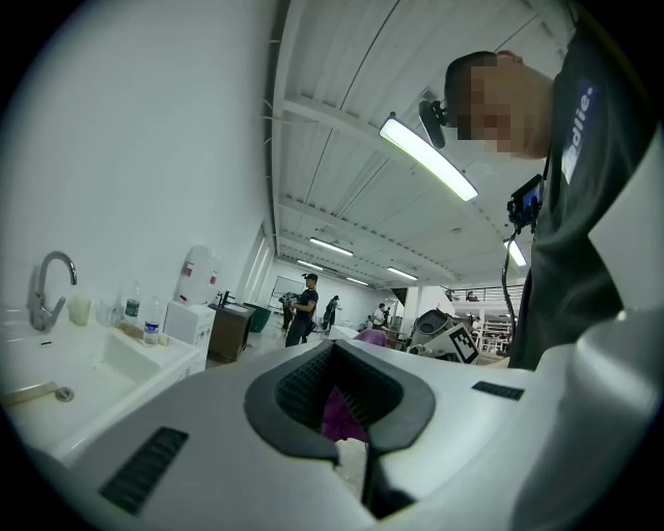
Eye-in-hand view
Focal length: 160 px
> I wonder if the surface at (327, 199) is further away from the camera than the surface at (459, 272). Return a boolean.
false
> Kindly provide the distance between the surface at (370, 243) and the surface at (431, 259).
1.78 meters
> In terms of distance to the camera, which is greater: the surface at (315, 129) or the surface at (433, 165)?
the surface at (315, 129)
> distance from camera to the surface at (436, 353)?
0.18 meters
